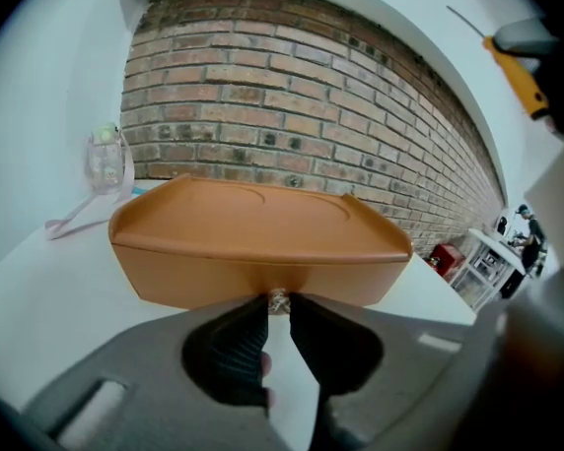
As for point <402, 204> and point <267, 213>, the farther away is point <402, 204>.
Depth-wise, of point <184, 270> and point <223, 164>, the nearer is point <184, 270>.
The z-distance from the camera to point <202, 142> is 14.6 inches.
